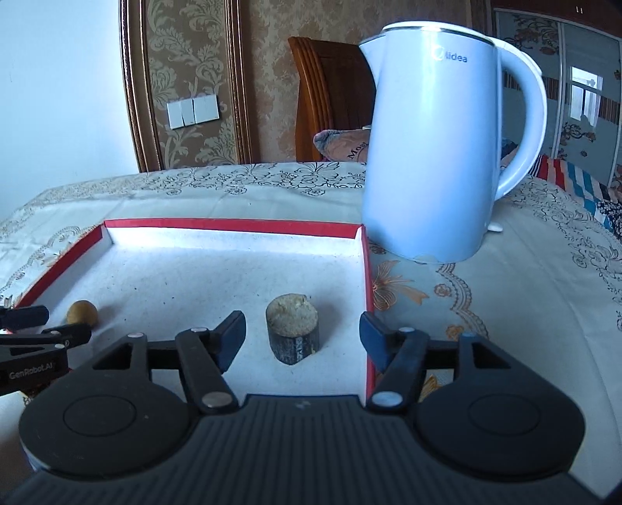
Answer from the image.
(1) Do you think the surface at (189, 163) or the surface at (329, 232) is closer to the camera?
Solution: the surface at (329, 232)
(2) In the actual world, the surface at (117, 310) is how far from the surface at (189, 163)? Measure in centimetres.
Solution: 80.9 cm
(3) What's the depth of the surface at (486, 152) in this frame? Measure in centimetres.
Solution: 22.4 cm
